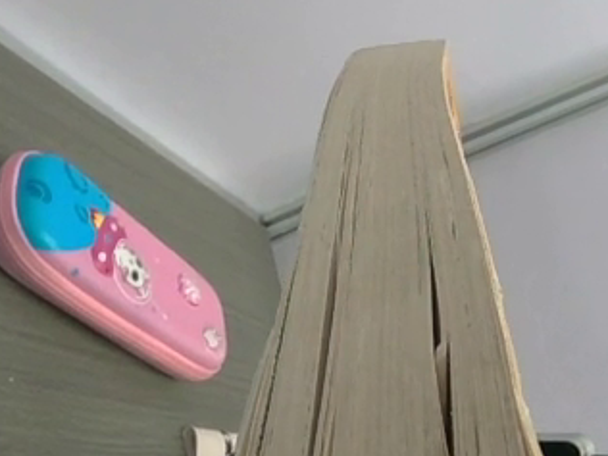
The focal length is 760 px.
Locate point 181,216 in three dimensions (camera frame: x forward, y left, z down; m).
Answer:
(0.747, 0.114, -0.009)

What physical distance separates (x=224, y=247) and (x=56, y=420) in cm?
34.5

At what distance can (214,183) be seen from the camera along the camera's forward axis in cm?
85.0

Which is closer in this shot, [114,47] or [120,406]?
[120,406]

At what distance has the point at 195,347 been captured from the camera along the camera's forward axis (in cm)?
58.1

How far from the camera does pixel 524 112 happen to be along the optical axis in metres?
0.862

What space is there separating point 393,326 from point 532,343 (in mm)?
754

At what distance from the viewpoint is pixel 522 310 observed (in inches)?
31.63

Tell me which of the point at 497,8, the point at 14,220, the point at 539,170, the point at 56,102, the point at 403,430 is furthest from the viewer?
the point at 539,170

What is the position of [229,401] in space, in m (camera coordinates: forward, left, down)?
(0.679, 0.066, 0.155)

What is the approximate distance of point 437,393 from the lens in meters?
0.070

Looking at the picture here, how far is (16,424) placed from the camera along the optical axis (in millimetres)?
449

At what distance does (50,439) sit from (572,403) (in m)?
0.516

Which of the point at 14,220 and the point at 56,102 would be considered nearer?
the point at 14,220

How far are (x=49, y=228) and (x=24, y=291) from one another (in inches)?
1.93

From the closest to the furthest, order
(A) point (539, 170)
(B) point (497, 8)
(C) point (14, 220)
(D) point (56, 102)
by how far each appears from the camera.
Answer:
(C) point (14, 220) → (D) point (56, 102) → (B) point (497, 8) → (A) point (539, 170)

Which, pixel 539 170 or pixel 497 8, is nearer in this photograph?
pixel 497 8

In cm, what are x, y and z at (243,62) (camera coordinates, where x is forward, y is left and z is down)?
(71.8, 5.2, -14.8)

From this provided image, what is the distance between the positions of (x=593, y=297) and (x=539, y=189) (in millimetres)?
142

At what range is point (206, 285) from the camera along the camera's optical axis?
0.641 m

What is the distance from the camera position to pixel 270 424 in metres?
0.072

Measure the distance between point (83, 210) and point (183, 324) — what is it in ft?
0.380

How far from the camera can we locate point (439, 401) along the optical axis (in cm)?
7.0
